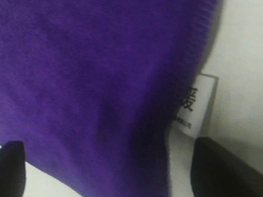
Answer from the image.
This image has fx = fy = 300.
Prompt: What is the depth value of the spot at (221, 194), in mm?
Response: 101mm

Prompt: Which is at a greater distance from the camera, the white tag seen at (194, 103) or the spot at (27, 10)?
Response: The spot at (27, 10)

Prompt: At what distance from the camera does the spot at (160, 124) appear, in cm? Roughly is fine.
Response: 12cm

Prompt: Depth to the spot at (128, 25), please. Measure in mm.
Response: 115mm

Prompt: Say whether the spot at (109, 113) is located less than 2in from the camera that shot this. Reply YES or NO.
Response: NO

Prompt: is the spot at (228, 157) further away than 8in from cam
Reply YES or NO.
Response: NO

